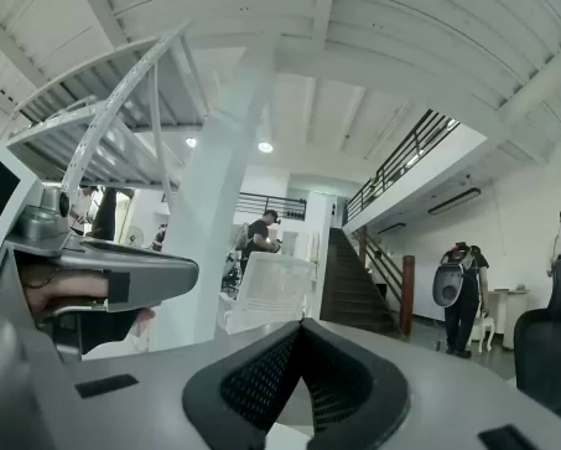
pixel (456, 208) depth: 2.68 m
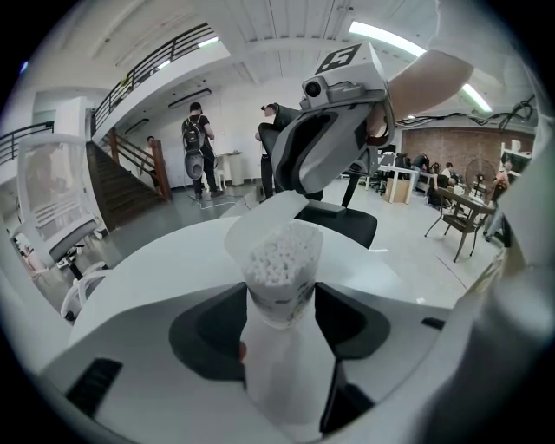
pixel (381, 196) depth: 2.98 m
